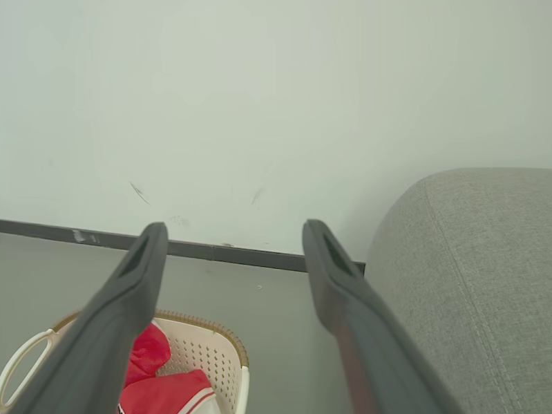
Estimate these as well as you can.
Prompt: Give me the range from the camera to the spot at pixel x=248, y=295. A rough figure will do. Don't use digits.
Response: six hundred ninety-nine millimetres

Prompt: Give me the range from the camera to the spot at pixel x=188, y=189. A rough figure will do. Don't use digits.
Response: six hundred sixty-five millimetres

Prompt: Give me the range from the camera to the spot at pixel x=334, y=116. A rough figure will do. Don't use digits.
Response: five hundred fifty millimetres

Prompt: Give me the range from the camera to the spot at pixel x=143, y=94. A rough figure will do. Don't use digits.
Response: five hundred sixty-one millimetres

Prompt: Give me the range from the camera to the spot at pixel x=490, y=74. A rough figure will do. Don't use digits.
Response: four hundred ninety-six millimetres

